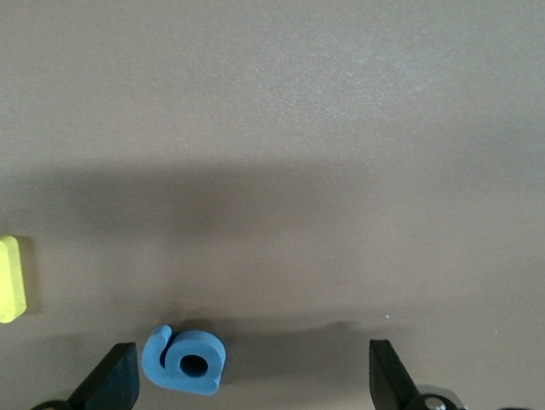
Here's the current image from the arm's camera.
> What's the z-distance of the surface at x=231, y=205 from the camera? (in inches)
Roughly 6.1 in from the viewpoint.
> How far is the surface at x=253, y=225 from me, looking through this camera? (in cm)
15.7 cm, roughly.
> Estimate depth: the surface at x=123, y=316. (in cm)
Depth: 16.2 cm.
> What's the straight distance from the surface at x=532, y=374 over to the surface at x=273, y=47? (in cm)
17.8 cm
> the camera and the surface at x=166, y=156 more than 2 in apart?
yep
